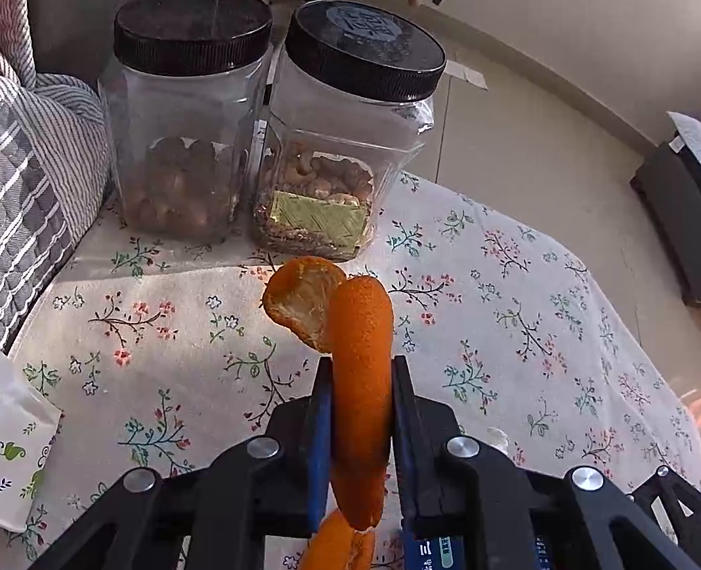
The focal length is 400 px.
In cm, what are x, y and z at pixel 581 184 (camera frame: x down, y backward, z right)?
(-29.7, -104.0, 68.7)

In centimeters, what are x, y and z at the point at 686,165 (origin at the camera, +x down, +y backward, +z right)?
(-38.0, -93.1, 109.0)

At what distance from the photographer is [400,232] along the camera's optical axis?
13.32 inches

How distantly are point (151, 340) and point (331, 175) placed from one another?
6.01 inches

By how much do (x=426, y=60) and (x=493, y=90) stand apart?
1.202 meters

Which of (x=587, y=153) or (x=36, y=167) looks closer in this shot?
(x=36, y=167)

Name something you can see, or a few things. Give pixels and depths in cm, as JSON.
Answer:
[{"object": "floral tablecloth", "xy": [503, 310], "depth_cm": 32.5}, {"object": "long orange peel", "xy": [361, 356], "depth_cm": 10.3}]

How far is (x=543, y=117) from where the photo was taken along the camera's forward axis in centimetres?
120.3

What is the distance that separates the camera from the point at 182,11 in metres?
0.169

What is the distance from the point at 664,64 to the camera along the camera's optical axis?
1.101m

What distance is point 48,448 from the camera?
6.36 inches

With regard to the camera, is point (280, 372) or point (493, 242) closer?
point (280, 372)

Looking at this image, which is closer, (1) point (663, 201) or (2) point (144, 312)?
(2) point (144, 312)

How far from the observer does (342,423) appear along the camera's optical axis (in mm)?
98

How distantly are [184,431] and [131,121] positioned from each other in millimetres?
177

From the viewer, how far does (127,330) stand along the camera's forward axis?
22.7 centimetres

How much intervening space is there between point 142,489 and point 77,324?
205mm

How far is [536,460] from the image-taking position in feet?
0.853
